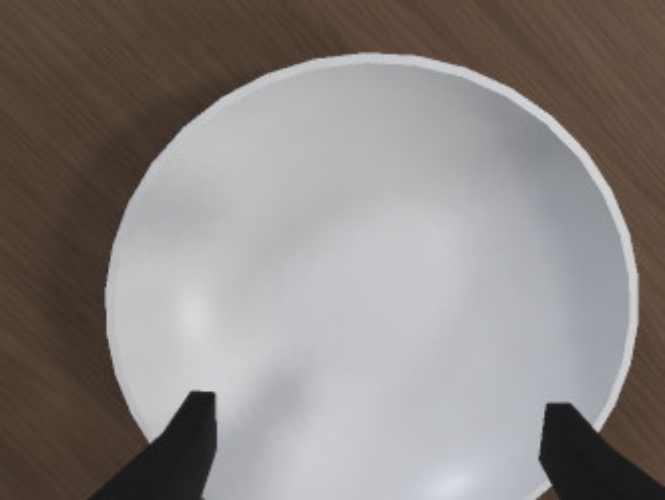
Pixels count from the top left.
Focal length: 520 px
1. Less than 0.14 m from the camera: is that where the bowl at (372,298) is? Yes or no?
No.
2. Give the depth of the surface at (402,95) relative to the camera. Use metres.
0.179 m.
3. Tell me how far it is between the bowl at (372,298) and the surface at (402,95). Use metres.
0.087 m.
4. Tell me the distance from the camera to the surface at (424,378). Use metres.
0.234 m.
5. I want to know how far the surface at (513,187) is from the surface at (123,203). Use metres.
0.157 m.
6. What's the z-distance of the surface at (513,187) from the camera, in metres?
0.197 m.
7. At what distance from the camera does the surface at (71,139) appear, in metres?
0.207 m.
